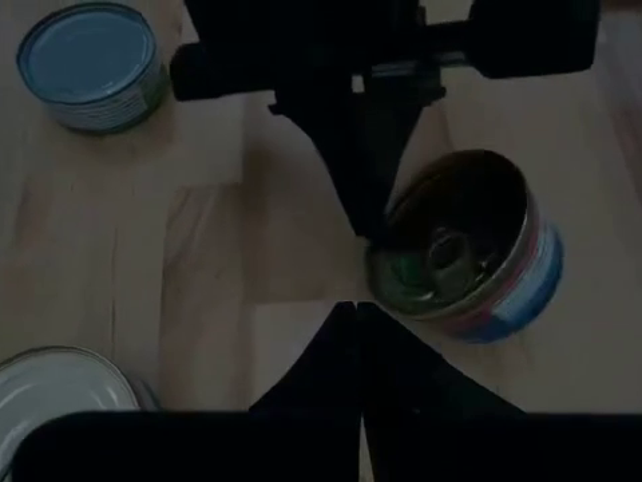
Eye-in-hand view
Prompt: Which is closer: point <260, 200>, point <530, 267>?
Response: point <530, 267>

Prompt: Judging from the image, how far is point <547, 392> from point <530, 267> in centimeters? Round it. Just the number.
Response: 9

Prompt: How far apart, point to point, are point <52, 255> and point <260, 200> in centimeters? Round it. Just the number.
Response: 13

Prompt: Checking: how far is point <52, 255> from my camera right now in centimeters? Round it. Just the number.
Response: 25

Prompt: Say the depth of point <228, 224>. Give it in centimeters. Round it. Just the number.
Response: 26

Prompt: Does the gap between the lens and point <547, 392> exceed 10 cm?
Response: Yes.

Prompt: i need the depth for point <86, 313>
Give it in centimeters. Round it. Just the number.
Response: 24

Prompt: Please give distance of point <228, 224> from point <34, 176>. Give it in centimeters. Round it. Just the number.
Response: 13

